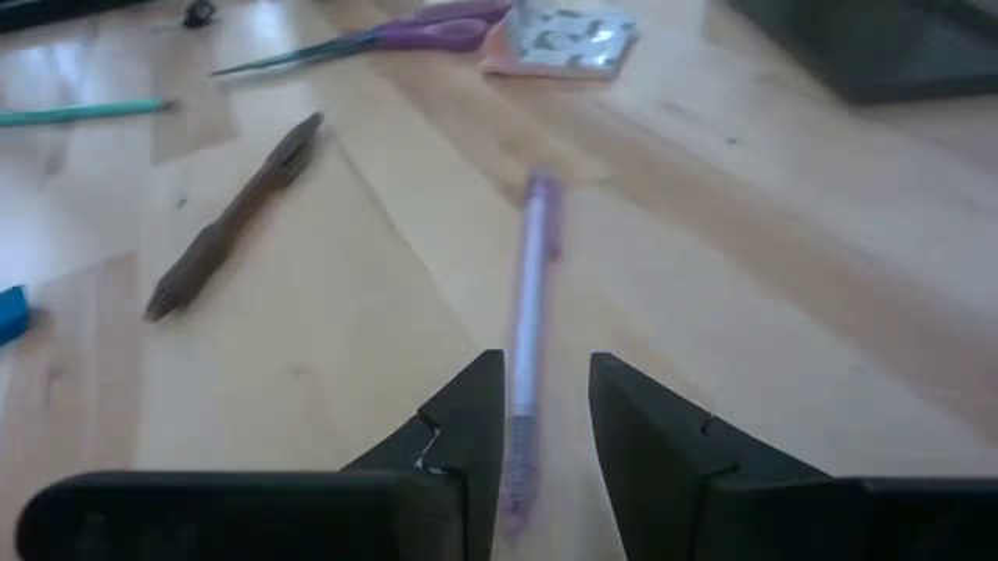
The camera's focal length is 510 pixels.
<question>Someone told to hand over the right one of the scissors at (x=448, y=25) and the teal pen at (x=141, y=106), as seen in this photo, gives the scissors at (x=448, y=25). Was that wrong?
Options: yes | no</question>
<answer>no</answer>
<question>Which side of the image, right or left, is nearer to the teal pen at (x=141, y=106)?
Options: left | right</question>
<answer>left</answer>
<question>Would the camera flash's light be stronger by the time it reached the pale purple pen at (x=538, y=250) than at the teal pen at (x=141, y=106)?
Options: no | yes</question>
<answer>yes</answer>
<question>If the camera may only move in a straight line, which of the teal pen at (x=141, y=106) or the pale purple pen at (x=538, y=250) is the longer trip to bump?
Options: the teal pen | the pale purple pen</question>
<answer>the teal pen</answer>
